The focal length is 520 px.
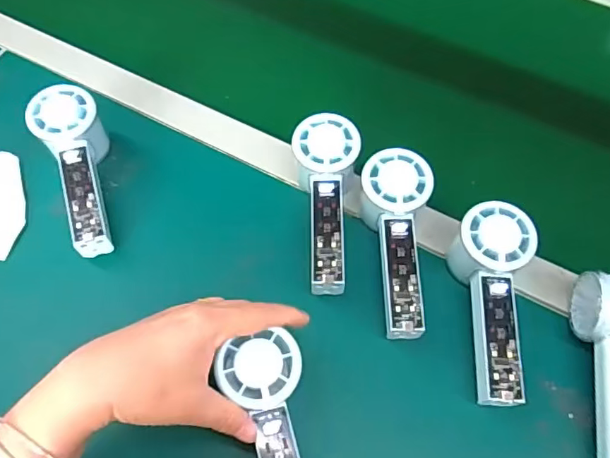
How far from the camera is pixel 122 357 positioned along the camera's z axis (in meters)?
0.291

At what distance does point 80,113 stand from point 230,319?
25.2 cm

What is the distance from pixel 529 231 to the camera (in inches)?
15.89

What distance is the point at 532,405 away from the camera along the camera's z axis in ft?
1.309

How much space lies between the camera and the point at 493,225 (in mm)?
406

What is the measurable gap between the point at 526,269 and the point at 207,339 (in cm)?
29.1

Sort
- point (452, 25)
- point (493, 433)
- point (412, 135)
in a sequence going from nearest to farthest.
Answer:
point (493, 433) → point (412, 135) → point (452, 25)

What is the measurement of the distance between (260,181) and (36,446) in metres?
0.286

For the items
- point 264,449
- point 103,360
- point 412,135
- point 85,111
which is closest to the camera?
point 103,360

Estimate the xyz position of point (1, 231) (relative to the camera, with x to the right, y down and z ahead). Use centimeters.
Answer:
(-26.6, 0.2, 45.2)

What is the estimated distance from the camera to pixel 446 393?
0.402 m

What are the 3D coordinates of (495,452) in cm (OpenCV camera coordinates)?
(14.4, 16.8, 39.0)

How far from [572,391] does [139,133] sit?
0.451m

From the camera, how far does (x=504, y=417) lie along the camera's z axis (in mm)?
394

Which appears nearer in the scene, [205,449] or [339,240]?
[205,449]

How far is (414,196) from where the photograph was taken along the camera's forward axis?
1.385ft

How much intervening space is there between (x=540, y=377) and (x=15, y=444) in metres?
0.365

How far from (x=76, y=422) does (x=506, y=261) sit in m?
0.314

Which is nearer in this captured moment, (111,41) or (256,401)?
(256,401)

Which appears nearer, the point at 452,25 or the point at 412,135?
the point at 412,135

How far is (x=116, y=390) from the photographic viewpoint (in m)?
0.287

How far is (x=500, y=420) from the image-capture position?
1.291 ft

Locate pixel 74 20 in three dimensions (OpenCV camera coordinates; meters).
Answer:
(-0.544, -0.491, 1.218)
